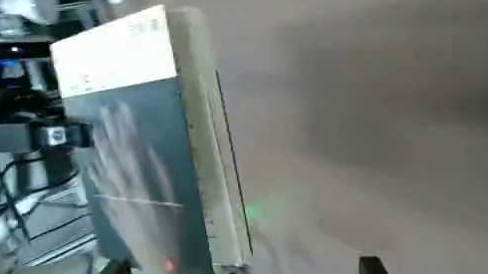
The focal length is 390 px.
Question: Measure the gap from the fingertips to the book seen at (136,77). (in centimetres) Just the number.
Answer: 21.1

